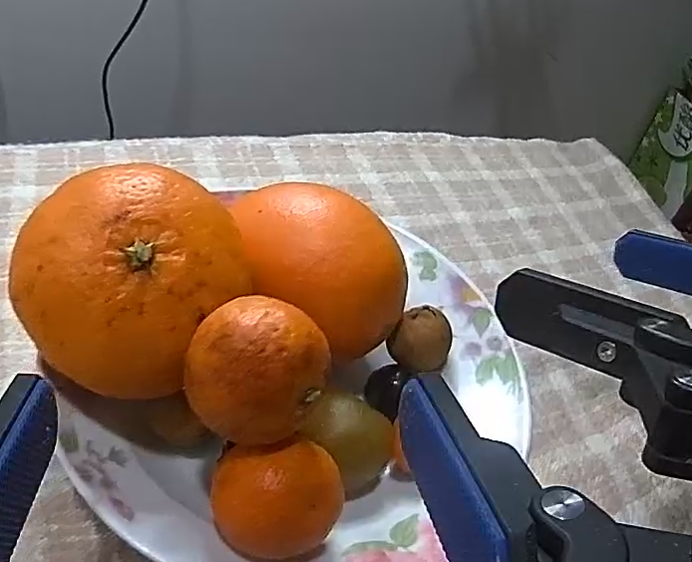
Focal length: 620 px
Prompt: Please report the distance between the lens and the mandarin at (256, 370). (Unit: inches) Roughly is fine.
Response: 6 inches

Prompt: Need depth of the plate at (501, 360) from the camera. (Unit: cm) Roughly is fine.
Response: 24 centimeters

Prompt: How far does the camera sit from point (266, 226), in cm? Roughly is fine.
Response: 21 centimeters

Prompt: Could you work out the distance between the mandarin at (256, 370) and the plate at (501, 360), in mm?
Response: 127 millimeters

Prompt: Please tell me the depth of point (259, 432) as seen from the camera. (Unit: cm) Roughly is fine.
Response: 15 centimeters

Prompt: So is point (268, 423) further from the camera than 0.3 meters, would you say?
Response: No

